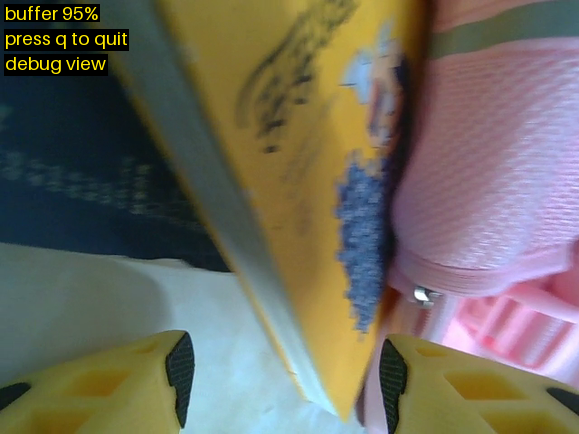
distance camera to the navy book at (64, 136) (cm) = 6.1
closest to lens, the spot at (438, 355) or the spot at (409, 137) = spot at (438, 355)
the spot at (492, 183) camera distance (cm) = 10.9
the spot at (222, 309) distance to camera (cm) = 11.8
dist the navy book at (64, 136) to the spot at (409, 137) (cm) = 11.7
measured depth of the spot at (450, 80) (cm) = 11.3
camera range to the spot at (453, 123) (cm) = 11.3
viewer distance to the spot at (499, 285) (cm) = 12.1
